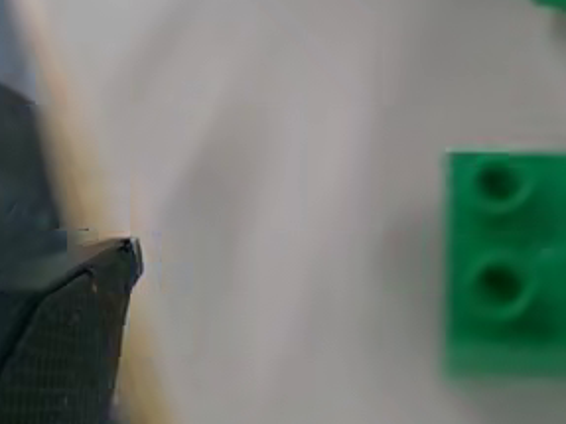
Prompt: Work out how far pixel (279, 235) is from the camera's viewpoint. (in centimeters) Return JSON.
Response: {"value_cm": 14}

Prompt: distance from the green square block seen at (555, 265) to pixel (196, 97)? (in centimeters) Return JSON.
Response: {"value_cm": 8}

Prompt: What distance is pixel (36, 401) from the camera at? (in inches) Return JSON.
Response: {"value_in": 3}

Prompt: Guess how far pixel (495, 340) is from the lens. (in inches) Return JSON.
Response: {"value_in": 4}

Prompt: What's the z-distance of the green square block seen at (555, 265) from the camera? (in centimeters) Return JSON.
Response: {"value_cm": 11}

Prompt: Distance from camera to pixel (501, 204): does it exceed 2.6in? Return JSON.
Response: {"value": true}

